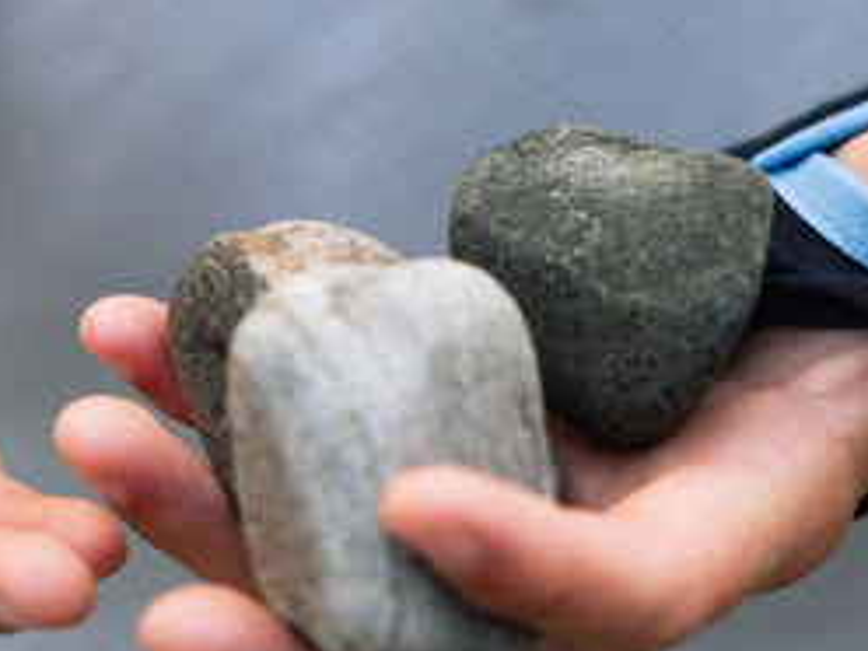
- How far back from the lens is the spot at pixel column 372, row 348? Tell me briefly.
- 41.2 centimeters from the camera.
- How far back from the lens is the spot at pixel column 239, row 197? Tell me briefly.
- 55.6 centimeters from the camera.
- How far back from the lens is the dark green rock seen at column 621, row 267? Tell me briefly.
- 45.2 centimeters from the camera.
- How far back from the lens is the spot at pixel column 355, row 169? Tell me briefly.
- 55.4 centimeters from the camera.
